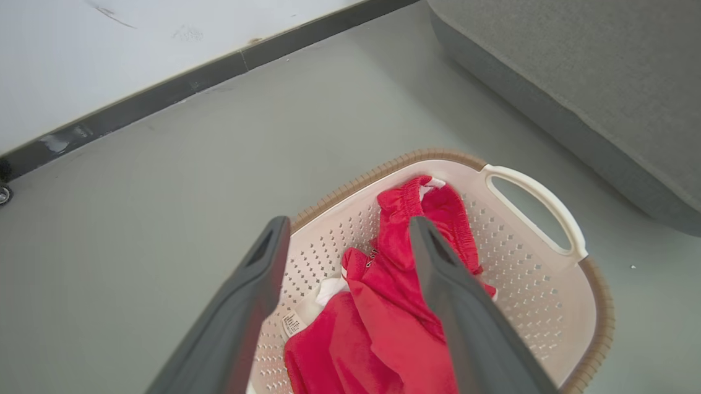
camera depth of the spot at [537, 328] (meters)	0.285
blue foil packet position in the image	Not in frame
